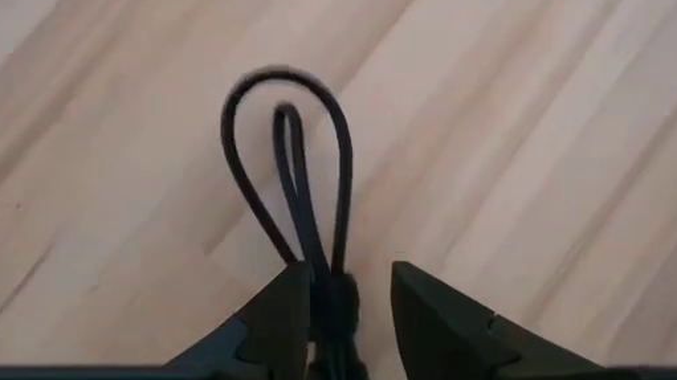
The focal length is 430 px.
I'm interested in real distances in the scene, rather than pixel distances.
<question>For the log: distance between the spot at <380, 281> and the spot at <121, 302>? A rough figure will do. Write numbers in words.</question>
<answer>eight centimetres</answer>
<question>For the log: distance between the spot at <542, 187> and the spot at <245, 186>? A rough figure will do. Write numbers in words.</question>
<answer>nine centimetres</answer>
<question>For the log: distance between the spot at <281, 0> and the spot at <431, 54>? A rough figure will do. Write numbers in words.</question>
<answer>five centimetres</answer>
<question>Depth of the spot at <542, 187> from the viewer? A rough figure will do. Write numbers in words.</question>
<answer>fourteen centimetres</answer>
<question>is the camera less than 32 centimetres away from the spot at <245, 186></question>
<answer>yes</answer>
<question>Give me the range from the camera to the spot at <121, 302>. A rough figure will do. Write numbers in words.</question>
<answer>twelve centimetres</answer>
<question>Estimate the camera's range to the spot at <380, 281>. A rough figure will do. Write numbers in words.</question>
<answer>thirteen centimetres</answer>
